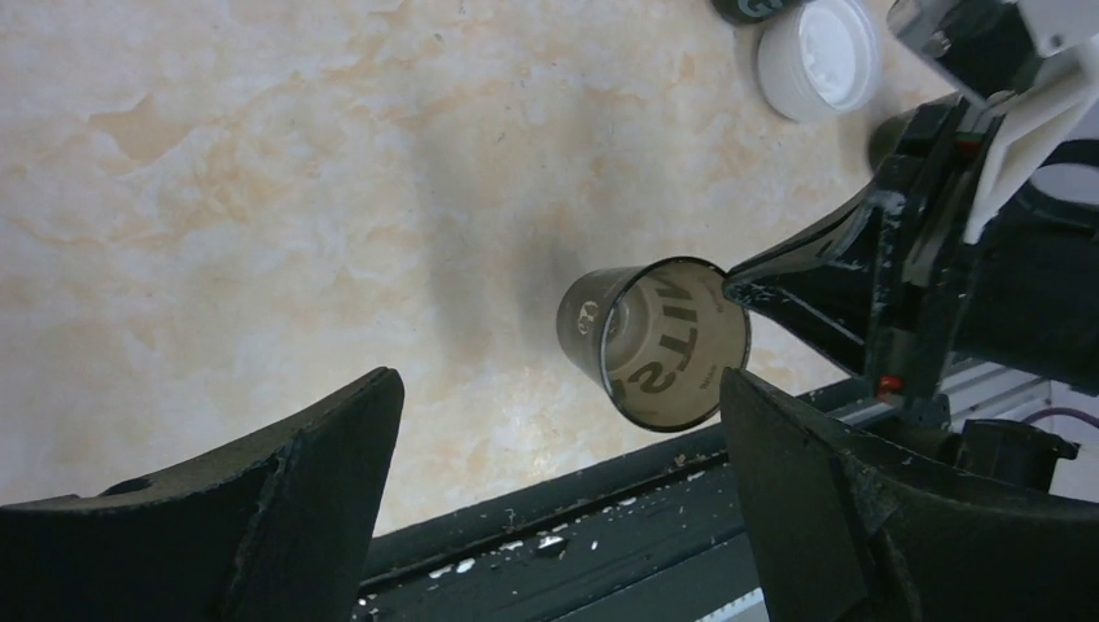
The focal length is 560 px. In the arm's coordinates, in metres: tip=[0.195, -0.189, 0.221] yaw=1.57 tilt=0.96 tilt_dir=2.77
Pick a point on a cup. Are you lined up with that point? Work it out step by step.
Cup: at (655, 340)
Where the gripper would land if lowered vertically: (401, 343)
Error right in the image: about 0.136 m
Error up in the image: about 0.001 m
Image right, in the arm's axes = (cos(yaw), sin(yaw)) = (cos(1.57), sin(1.57)) = (0.001, 1.000)
Image up, in the arm's axes = (-sin(yaw), cos(yaw)) = (-1.000, 0.001)
Move = error right * image right + error up * image up = 0.136 * (0.001, 1.000) + 0.001 * (-1.000, 0.001) = (-0.001, 0.136) m
Target = tip + move = (0.195, -0.189) + (-0.001, 0.136) = (0.194, -0.053) m
Length of the move = sqrt((-0.001)^2 + 0.136^2) = 0.136 m
Lined up (within 0.02 m)? 0.136 >= 0.02, so no
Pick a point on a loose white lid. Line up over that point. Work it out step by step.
Loose white lid: at (817, 58)
Where the gripper would land if lowered vertically: (401, 343)
Error right in the image: about 0.306 m
Error up in the image: about 0.214 m
Image right, in the arm's axes = (cos(yaw), sin(yaw)) = (cos(1.57), sin(1.57)) = (0.001, 1.000)
Image up, in the arm's axes = (-sin(yaw), cos(yaw)) = (-1.000, 0.001)
Move = error right * image right + error up * image up = 0.306 * (0.001, 1.000) + 0.214 * (-1.000, 0.001) = (-0.214, 0.306) m
Target = tip + move = (0.195, -0.189) + (-0.214, 0.306) = (-0.019, 0.117) m
Length of the move = sqrt((-0.214)^2 + 0.306^2) = 0.373 m
Already lined up (within 0.02 m)? 0.373 >= 0.02, so no
